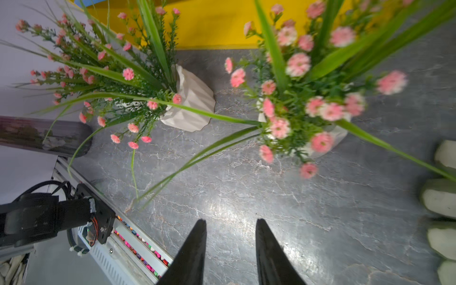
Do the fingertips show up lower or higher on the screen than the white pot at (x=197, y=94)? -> lower
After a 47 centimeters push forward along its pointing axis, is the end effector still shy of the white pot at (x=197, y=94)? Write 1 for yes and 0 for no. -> 0
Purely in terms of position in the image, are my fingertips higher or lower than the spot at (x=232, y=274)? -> higher
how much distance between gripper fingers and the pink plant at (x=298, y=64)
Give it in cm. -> 9.6
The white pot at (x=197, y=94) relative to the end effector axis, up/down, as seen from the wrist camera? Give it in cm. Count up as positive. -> 3.4
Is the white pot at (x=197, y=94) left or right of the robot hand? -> left
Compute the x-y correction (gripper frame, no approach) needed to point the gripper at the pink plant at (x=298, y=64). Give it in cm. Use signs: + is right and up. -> [3.6, 8.3]
